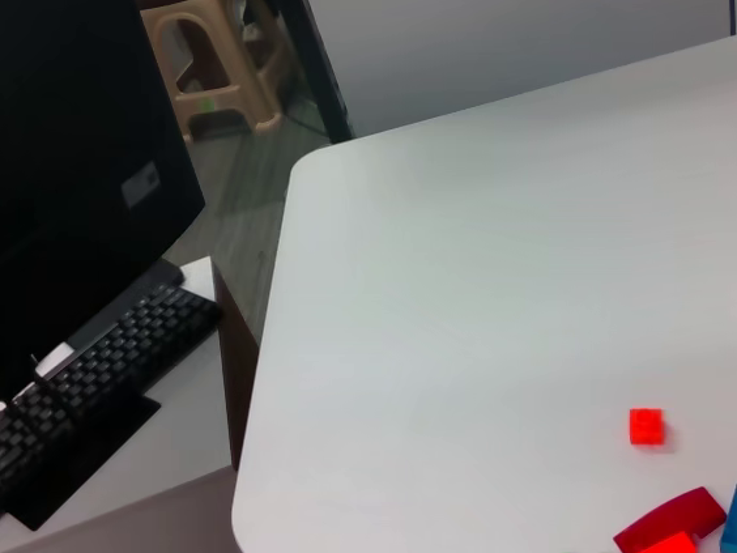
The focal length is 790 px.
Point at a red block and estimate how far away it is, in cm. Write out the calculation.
Pixel: (646, 428)
Opposite edges: (647, 408), (647, 446)
Apparent span = 446 − 408 = 38 px
Physical span ≈ 1.9 cm
Depth = focal length × physical span / apparent span = 790 × 1.9 / 38 = 39.5 cm
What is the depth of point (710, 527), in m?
0.348
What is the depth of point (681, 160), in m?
0.556
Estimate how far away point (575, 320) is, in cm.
47.3
